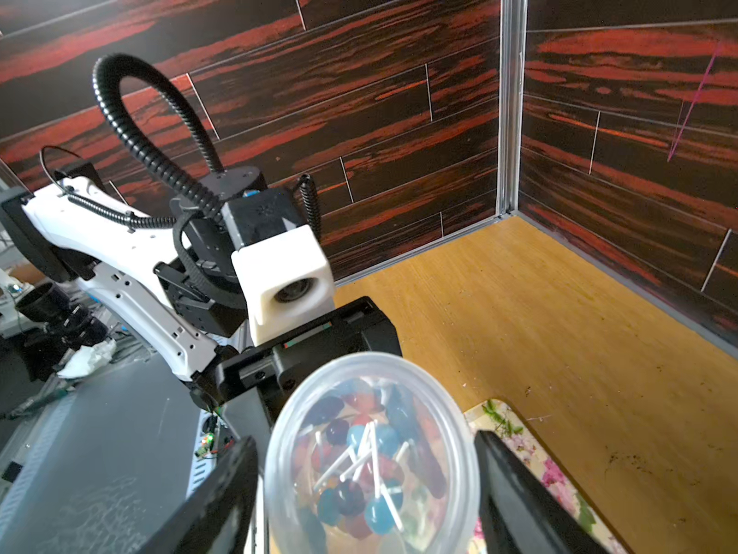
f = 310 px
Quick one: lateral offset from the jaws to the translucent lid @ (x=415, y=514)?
0.014 meters to the right
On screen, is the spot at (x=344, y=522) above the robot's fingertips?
no
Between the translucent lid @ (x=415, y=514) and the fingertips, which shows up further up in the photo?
the fingertips
